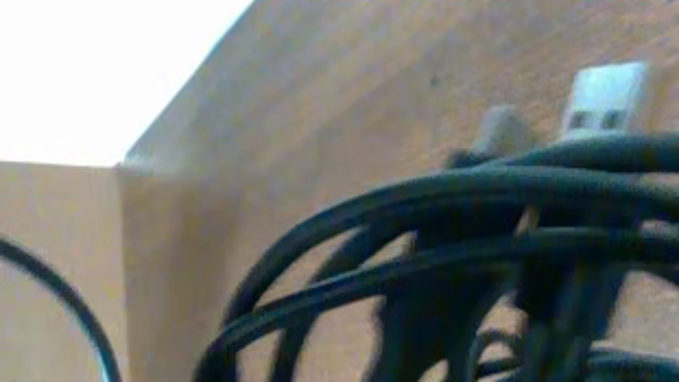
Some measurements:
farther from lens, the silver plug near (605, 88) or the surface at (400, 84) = the surface at (400, 84)
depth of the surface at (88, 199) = 92cm
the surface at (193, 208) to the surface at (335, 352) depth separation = 24cm
